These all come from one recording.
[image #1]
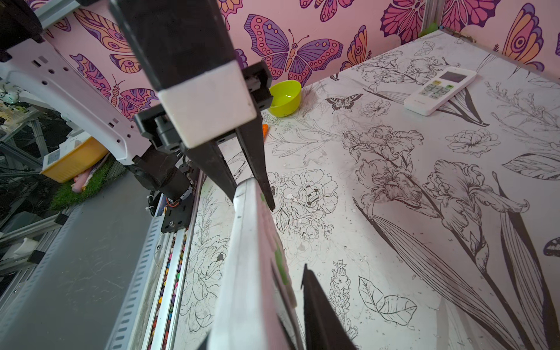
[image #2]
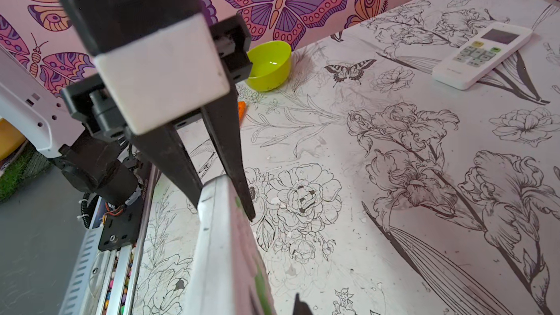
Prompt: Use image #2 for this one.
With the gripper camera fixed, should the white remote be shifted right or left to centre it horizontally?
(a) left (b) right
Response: a

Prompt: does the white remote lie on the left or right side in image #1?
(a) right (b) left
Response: a

